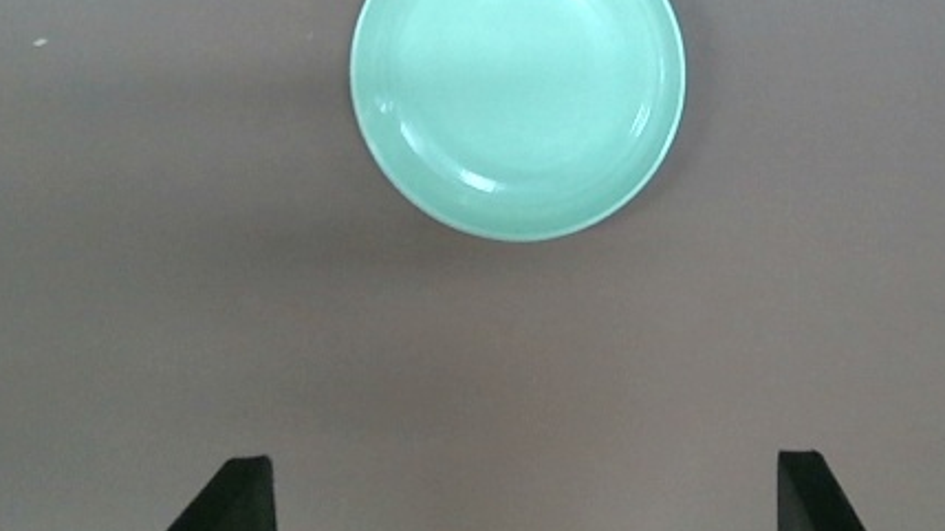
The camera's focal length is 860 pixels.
How far must I push the gripper forward so the fingertips line up with the pale mint green plate at x=516, y=45? Tell me briefly.
36.5cm ahead.
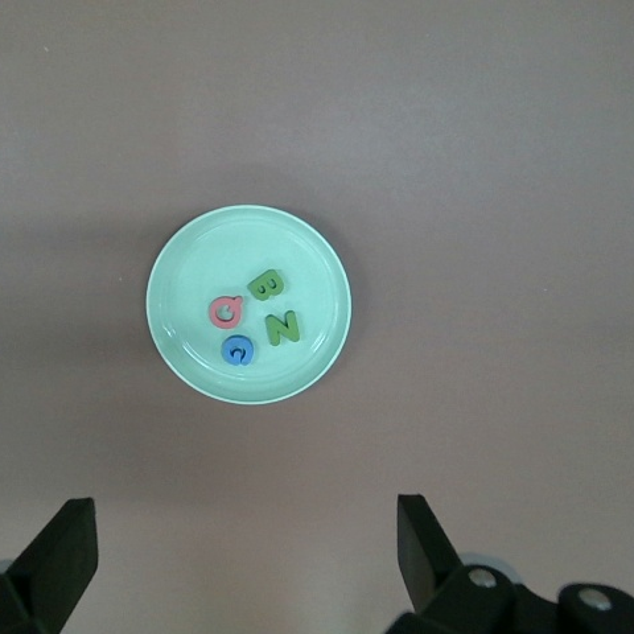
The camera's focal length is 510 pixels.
How far must I push the gripper forward so the fingertips line up with the pale mint green plate at x=211, y=260? Tell me briefly.
34.9cm ahead.
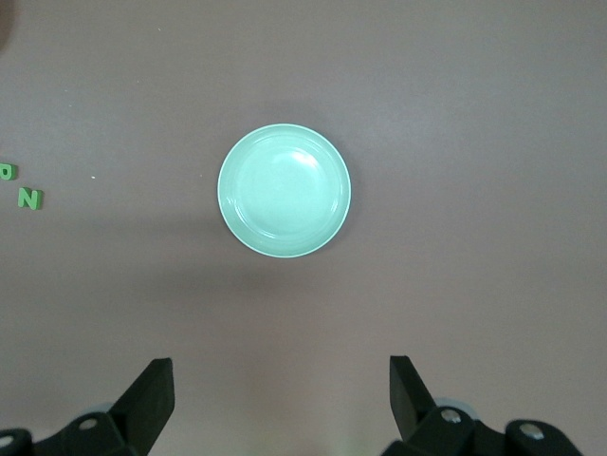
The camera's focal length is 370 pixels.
How far must I push the gripper forward so the fingertips line up with the pale mint green plate at x=283, y=187? Tell me briefly.
40.9cm ahead.
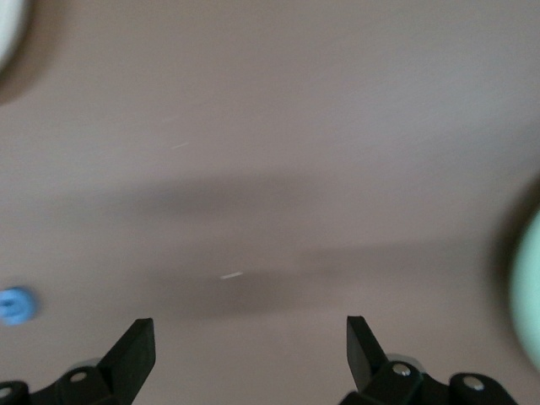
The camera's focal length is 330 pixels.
How far must I push the gripper forward so the fingertips line up with the pale mint green plate at x=526, y=272? Tell me briefly.
6.1cm ahead.
